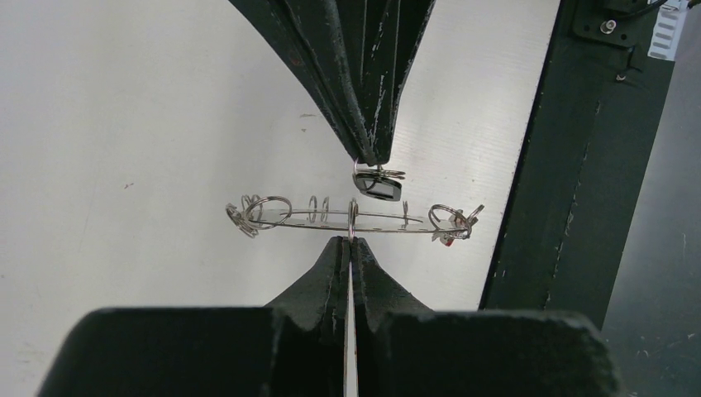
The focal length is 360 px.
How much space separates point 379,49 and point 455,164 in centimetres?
27.7

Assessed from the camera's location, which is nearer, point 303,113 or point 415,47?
point 415,47

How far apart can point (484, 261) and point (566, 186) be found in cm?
12.0

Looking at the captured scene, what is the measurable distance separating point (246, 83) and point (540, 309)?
1.329 ft

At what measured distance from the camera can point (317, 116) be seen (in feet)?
1.282

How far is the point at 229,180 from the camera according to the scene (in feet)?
1.295

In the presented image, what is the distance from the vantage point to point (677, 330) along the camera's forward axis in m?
0.386

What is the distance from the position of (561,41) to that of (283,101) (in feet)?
1.008

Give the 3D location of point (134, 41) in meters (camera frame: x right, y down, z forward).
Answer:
(-0.246, -0.178, 0.396)

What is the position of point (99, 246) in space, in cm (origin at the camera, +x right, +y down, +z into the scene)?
(-28.8, 5.1, 40.1)

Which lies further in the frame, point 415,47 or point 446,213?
point 446,213

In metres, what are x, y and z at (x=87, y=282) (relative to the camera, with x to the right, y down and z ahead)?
(-0.303, 0.092, 0.402)

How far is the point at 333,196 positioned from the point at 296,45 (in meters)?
0.283

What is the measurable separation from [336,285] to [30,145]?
18.98 inches

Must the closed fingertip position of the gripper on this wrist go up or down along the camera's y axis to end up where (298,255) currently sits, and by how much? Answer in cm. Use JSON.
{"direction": "down", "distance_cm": 4.0}

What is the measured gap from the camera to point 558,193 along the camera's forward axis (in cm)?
38.6

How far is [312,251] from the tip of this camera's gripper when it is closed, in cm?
25.1

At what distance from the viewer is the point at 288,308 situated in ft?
0.249

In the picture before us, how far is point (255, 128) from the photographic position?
393mm

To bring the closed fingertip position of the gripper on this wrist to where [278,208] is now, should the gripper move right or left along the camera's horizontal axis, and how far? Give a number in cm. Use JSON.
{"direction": "left", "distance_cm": 8.2}

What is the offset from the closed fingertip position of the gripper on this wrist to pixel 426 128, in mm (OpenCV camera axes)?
(79, -97, 239)

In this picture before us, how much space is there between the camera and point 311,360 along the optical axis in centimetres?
5.1

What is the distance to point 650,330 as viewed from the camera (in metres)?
0.387

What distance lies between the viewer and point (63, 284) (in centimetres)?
40.3
